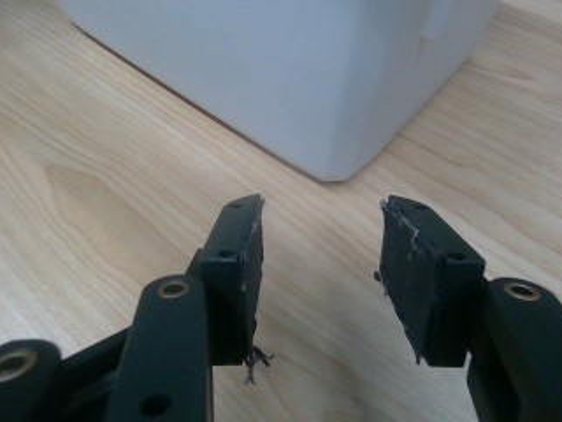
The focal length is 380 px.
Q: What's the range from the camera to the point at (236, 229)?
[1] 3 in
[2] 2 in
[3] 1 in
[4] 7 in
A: 1
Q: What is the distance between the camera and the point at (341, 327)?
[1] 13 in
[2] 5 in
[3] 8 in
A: 2
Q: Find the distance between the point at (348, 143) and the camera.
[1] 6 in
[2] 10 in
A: 1
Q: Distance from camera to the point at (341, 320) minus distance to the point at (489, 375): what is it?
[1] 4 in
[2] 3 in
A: 2
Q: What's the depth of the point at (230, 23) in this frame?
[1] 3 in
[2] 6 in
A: 2
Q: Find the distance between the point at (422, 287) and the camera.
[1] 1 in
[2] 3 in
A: 2
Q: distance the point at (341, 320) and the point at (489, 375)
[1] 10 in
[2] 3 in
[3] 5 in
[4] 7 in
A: 2
